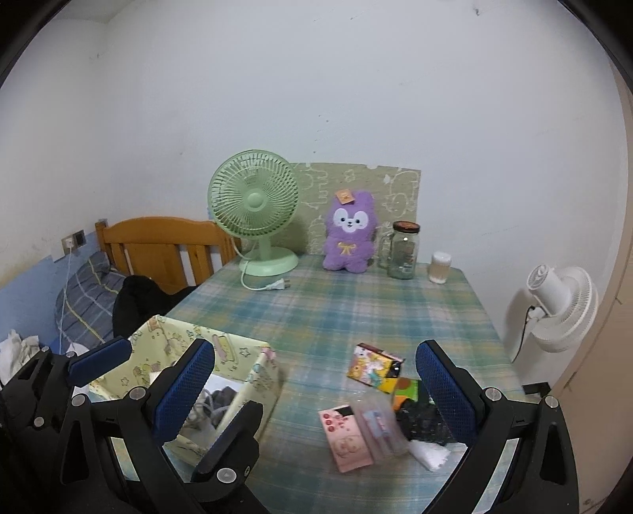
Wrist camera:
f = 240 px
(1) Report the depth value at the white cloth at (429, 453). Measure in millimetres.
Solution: 196 millimetres.
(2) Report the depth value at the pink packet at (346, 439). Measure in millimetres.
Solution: 237 millimetres.
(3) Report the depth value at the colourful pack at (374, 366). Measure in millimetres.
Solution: 313 millimetres.
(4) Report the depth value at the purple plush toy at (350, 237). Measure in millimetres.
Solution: 618 millimetres.
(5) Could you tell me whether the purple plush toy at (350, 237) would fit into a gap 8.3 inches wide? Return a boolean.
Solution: True
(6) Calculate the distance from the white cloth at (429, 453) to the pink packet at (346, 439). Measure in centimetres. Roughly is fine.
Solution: 10 centimetres.
